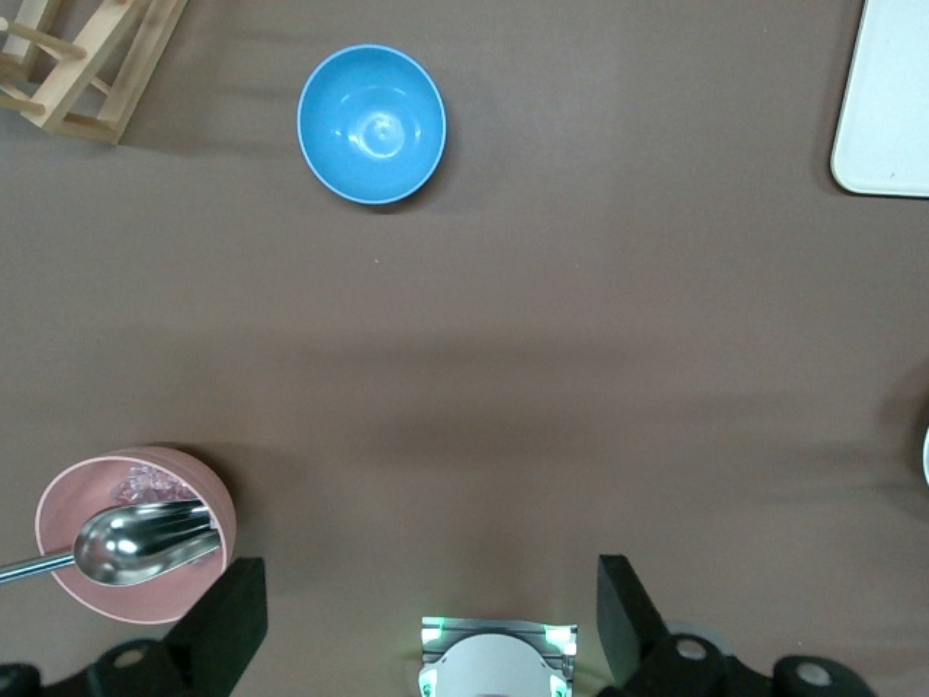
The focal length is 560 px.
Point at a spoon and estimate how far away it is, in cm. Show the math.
Position in the image: (138, 540)
Opposite edges: (105, 512), (112, 585)
Size in the image = sqrt((112 - 105)**2 + (585 - 512)**2) = 73 px
Actual size ~ 8.1 cm
Distance from the camera = focal length * actual size / size in the image = 560 * 8.1 / 73 = 62.1 cm
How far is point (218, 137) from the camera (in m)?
0.554
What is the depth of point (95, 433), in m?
0.642
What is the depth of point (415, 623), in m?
0.695
